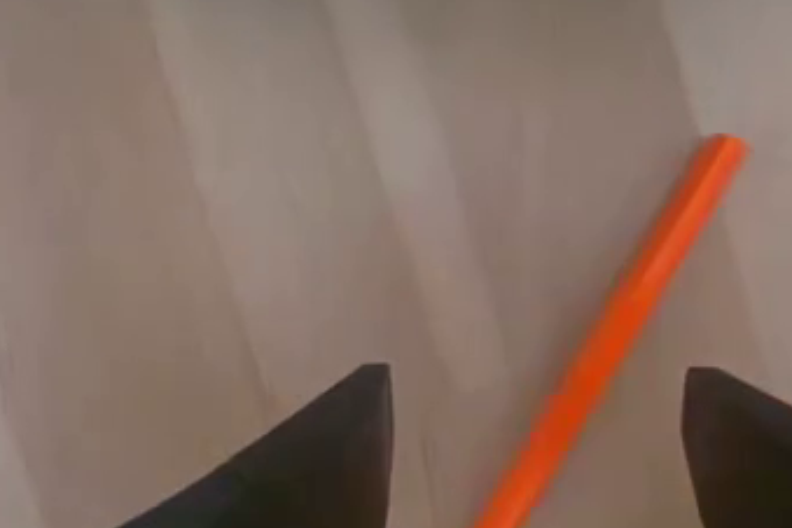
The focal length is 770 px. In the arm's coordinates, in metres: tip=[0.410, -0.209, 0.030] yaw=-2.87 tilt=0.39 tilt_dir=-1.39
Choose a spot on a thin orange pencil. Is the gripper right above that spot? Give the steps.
Thin orange pencil: pixel (573, 398)
Going straight down, the gripper lands at: (504, 392)
Gap right in the picture ≈ 0.013 m
Gap up in the picture ≈ -0.002 m
Picture right, in the arm's axes = (cos(yaw), sin(yaw)) = (cos(-2.87), sin(-2.87)) = (-0.963, -0.268)
Picture up, in the arm's axes = (-sin(yaw), cos(yaw)) = (0.268, -0.963)
Move = gap right × picture right + gap up × picture up = 0.013 × (-0.963, -0.268) + (-0.002) × (0.268, -0.963) = (-0.013, -0.002) m
New position = tip + move = (0.410, -0.209) + (-0.013, -0.002) = (0.397, -0.211) m
Length of the move = √((-0.013)² + (-0.002)²) = 0.013 m
Lined up (within 0.02 m)? 0.013 < 0.02, so yes
